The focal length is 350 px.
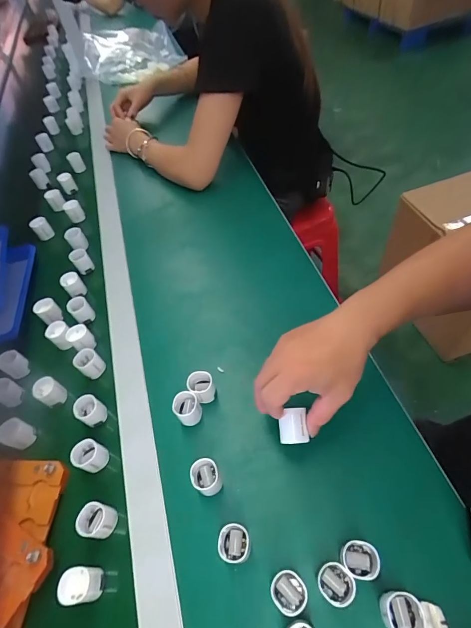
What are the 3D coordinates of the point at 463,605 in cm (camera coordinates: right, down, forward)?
(19.8, 25.3, 30.8)

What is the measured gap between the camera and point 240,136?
2.792 feet

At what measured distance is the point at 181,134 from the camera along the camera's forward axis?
103.6cm

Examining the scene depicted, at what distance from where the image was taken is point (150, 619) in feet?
1.123

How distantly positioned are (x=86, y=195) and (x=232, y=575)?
2.538ft

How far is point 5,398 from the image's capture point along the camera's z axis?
1.588ft

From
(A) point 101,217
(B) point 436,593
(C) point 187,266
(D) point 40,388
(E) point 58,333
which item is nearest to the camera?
(B) point 436,593

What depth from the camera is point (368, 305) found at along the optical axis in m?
0.361

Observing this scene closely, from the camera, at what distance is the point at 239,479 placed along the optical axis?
0.394 metres

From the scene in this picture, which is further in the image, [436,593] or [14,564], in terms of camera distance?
[14,564]

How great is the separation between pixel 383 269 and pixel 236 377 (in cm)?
104.5

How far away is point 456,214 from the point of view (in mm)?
1274

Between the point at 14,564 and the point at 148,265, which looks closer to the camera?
the point at 14,564

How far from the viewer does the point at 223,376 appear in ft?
1.537

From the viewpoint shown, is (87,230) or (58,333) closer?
(58,333)

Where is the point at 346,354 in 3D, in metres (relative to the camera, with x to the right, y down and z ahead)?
(0.108, 0.039, 0.344)

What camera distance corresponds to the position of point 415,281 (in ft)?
1.199

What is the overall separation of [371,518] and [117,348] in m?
0.396

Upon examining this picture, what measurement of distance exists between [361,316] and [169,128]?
2.928ft

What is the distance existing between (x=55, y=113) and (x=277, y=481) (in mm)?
1177

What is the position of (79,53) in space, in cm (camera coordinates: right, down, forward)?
(-48.0, -80.0, 108.9)

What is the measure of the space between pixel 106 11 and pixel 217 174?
1.353m

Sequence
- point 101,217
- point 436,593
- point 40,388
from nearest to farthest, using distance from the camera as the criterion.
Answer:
point 436,593
point 40,388
point 101,217
